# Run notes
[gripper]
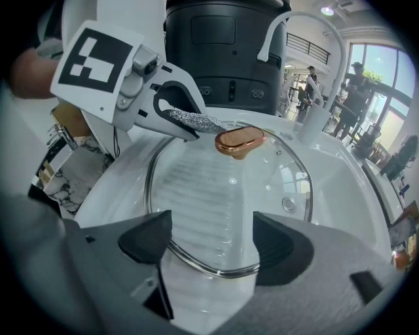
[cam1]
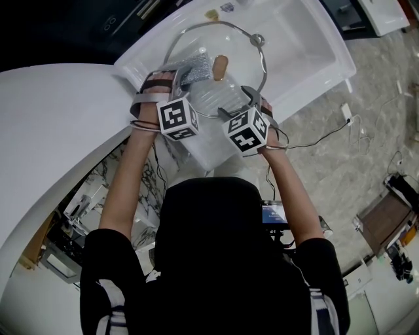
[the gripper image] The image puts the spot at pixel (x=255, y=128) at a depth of 116 millimeters.
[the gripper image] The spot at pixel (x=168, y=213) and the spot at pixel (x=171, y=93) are 160 millimeters apart.
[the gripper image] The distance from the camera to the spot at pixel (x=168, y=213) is 80 millimeters.
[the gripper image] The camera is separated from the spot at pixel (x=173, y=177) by 189 millimeters.
